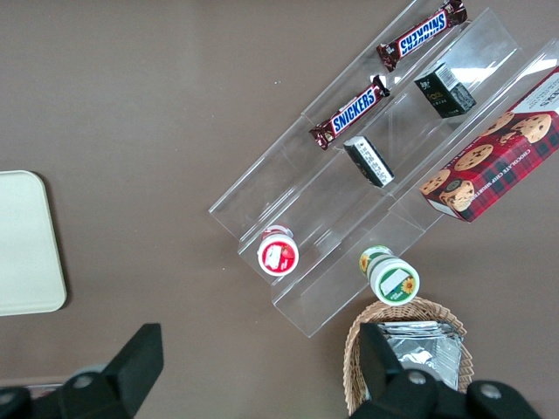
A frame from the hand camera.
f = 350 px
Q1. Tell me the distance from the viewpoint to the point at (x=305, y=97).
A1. about 57.2 centimeters

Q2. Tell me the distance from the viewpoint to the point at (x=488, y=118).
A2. about 53.9 centimeters

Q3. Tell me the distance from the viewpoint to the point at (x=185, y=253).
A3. about 60.8 centimeters

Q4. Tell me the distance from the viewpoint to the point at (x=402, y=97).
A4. about 55.9 centimeters

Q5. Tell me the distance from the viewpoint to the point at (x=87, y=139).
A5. about 57.0 centimeters

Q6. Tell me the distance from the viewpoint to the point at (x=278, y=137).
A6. about 58.0 centimeters

